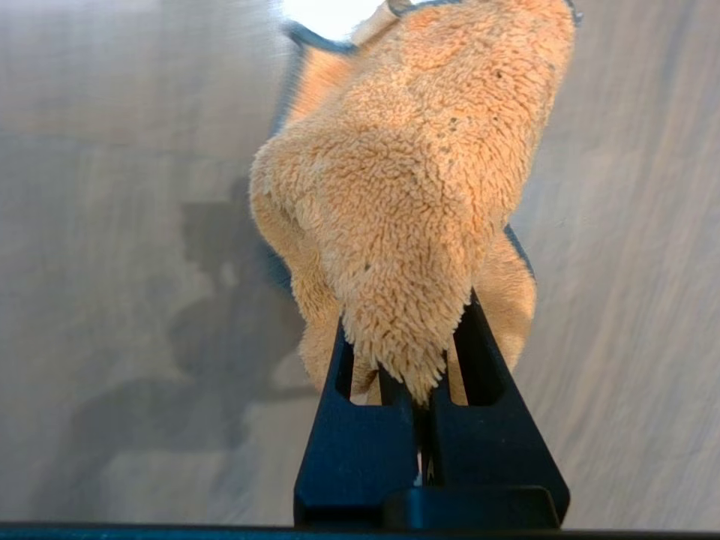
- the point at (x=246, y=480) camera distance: 0.25 metres
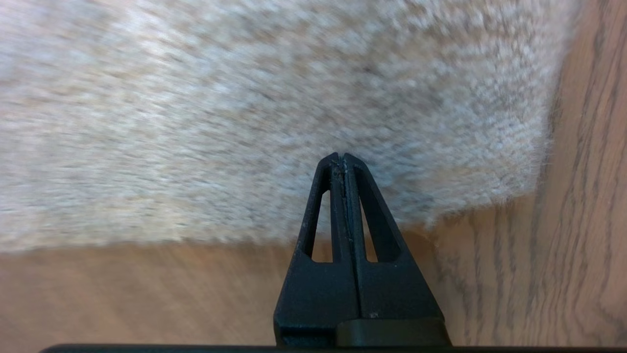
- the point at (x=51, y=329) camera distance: 0.28 metres
